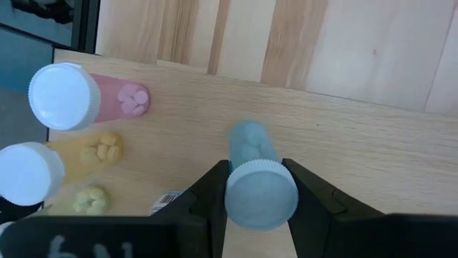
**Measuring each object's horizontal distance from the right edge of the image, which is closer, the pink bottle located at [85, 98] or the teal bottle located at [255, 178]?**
The teal bottle.

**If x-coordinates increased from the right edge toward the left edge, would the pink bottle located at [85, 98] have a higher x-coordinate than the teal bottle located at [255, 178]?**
Yes.

